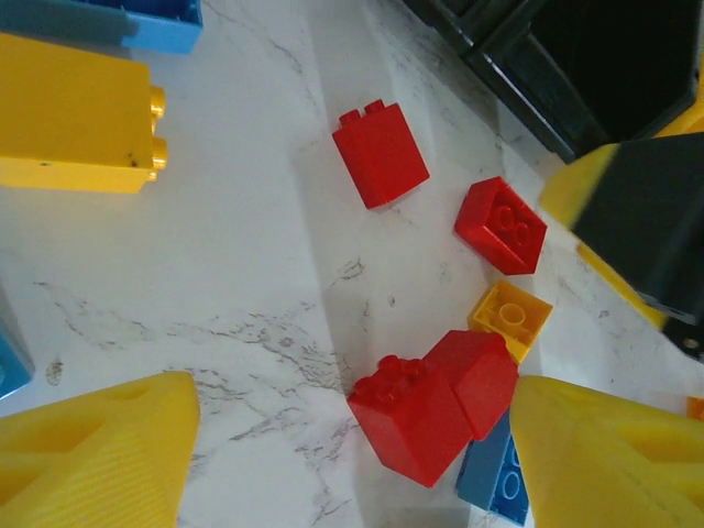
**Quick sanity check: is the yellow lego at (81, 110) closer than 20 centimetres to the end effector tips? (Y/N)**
Y.

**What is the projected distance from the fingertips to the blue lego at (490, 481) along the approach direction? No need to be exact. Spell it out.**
Six centimetres.

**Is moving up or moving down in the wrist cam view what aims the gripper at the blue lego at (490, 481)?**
Down.

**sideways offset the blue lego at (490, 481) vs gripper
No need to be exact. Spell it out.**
Right seven centimetres.

